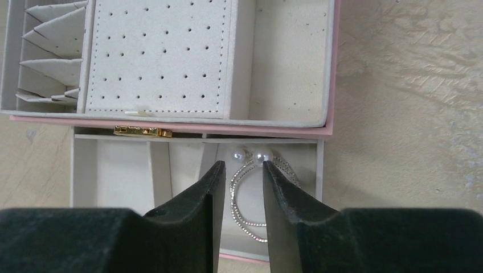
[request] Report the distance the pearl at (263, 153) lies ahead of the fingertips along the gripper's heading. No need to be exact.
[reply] Still 3 centimeters.
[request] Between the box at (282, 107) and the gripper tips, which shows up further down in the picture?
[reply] In the picture, the gripper tips appear further down.
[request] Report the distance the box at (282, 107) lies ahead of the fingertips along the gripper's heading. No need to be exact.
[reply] Still 3 centimeters.
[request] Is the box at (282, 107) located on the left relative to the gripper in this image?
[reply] no
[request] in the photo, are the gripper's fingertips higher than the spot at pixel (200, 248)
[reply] Yes.
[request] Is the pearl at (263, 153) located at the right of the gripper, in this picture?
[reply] yes
